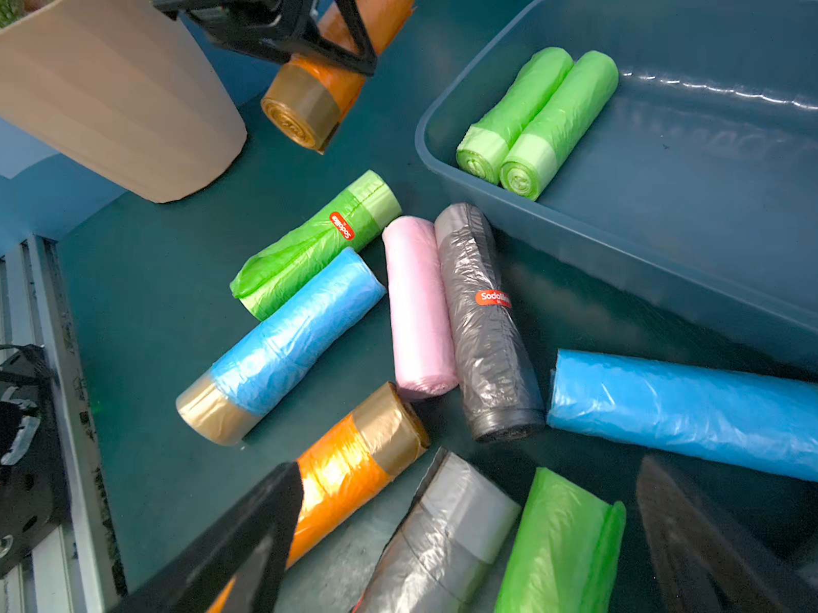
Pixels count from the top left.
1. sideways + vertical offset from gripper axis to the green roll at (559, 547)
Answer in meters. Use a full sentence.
In gripper coordinates, pointing the fingers straight at the green roll at (559, 547) calls for a shift of 0.04 meters right and 0.08 meters down.
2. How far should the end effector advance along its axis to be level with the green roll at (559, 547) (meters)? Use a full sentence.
The remaining forward travel before the fingers are even with the green roll at (559, 547) is 0.03 meters.
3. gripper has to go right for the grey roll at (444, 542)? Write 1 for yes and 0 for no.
0
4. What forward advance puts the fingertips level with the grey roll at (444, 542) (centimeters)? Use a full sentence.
The grey roll at (444, 542) lies ahead of the gripper tips, along the gripper axis, by 4 centimeters.
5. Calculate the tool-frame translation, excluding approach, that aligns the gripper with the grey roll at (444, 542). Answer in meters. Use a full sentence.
The alignment correction needed for the grey roll at (444, 542) in gripper coordinates is 0.01 meters left and 0.08 meters down.
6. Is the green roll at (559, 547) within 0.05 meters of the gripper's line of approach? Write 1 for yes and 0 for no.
0
